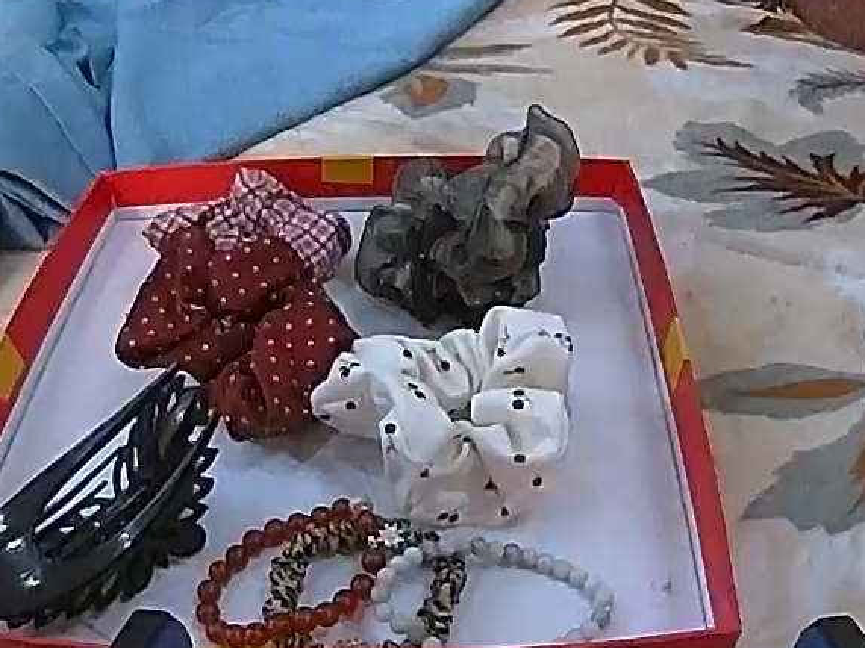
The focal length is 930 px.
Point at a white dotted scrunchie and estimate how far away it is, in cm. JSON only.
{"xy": [461, 448], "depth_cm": 29.1}
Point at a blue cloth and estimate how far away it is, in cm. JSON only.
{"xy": [284, 3], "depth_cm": 65.5}
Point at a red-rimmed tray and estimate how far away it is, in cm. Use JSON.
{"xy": [629, 509], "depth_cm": 30.9}
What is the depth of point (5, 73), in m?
0.49
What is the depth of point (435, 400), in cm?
28.6
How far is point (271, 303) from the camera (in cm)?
33.4
